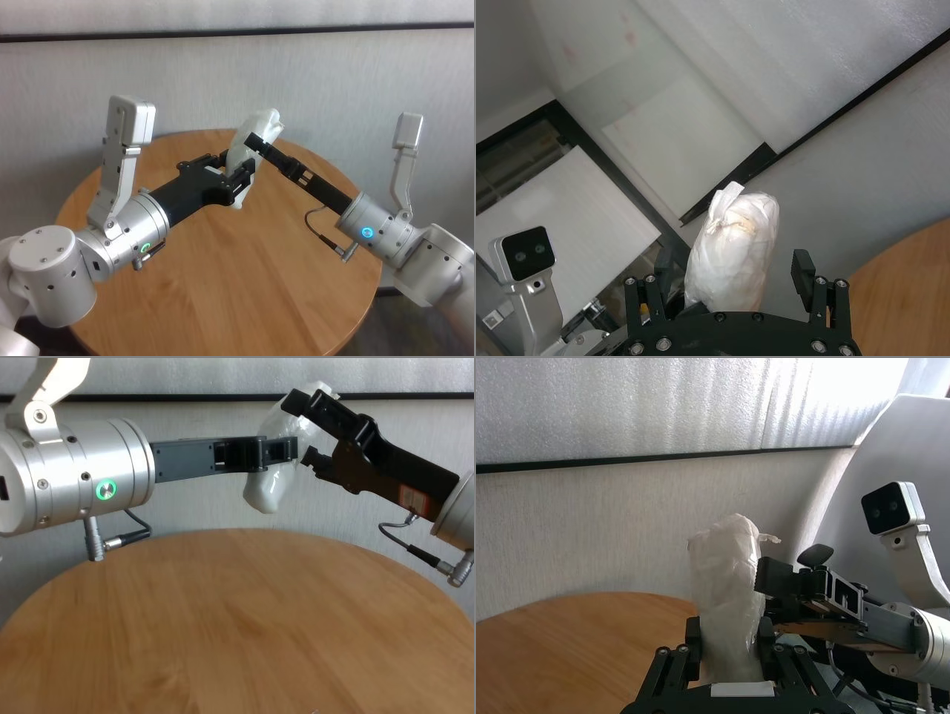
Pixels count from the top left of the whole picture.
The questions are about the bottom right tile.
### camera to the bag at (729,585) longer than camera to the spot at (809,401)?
no

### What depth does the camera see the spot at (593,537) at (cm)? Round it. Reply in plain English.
In camera coordinates, the spot at (593,537) has a depth of 57 cm.

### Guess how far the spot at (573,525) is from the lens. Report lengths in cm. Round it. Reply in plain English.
The spot at (573,525) sits 53 cm from the camera.

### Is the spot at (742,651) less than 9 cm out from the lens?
no

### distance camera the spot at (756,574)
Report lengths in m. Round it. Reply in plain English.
The depth of the spot at (756,574) is 0.16 m.

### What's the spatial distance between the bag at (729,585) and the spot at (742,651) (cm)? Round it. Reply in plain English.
The actual distance between the bag at (729,585) and the spot at (742,651) is close to 3 cm.

